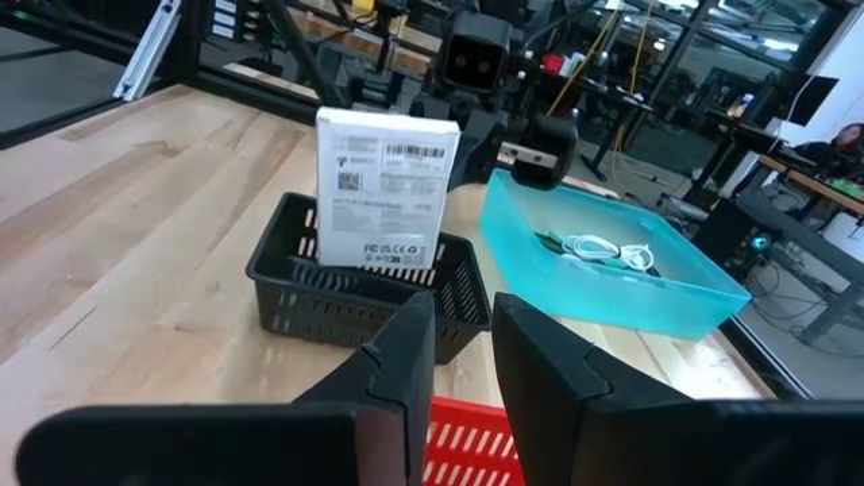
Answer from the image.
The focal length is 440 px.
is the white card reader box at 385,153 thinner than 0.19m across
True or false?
true
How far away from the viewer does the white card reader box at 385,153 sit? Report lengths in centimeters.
approx. 26.8cm
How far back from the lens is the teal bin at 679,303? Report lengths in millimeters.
approx. 431mm
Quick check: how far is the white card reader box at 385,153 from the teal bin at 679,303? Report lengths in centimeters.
approx. 33.9cm
